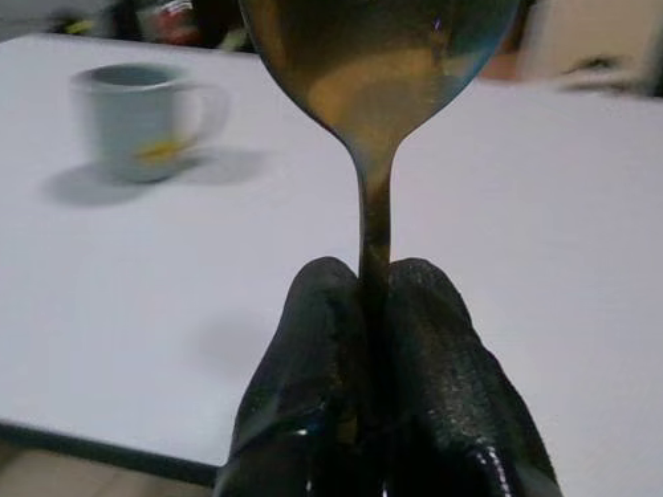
[request] Tell me if the point at column 367, row 251 is farther away than the point at column 109, row 97.
a: No
b: Yes
[reply] a
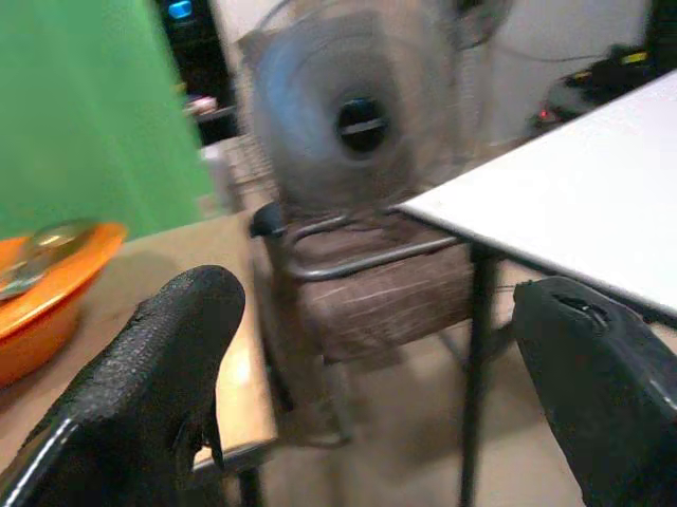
[request] Tell me if the point at column 535, row 361 is farther away than the point at column 246, row 44.
a: Yes
b: No
[reply] b
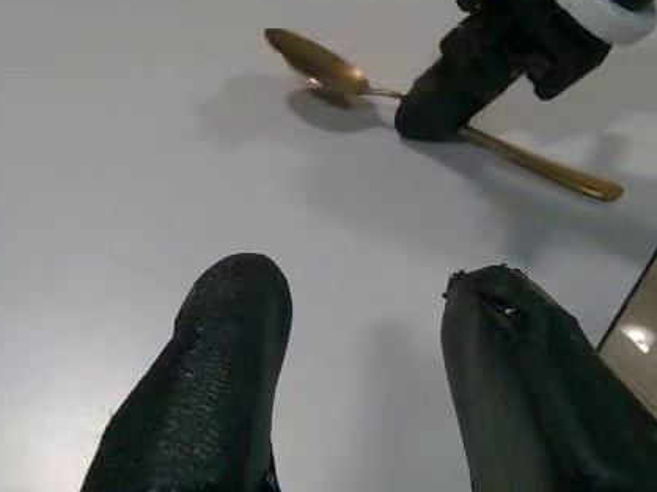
[request] Tell me if the point at column 631, row 228 is farther away than the point at column 332, row 46.
a: No
b: Yes
[reply] a
